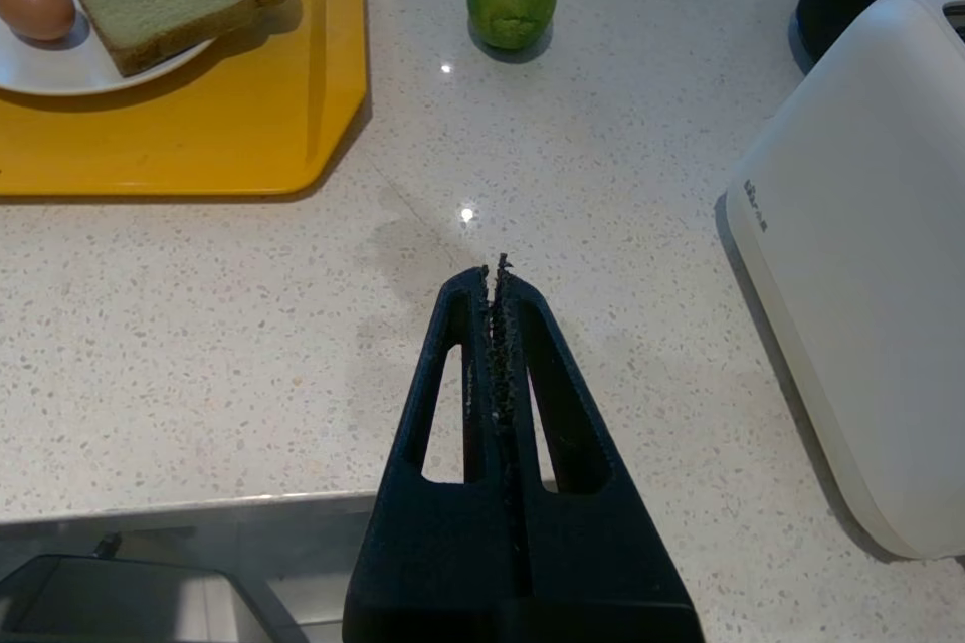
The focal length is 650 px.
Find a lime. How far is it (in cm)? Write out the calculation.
Location: (510, 8)
Endpoints: (467, 6), (554, 6)
Size in pixels = 554 - 467 = 87 px
Physical size ≈ 5.8 cm
Depth = focal length · physical size / size in pixels = 650 · 5.8 / 87 = 43.3 cm
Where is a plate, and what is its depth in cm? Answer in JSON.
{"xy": [63, 68], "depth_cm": 40.9}
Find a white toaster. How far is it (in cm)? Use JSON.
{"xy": [899, 189], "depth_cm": 27.0}
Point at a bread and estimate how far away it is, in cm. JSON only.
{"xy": [162, 5], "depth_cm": 40.9}
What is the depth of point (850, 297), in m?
0.299
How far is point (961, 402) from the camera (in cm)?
24.9
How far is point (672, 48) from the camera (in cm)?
48.8
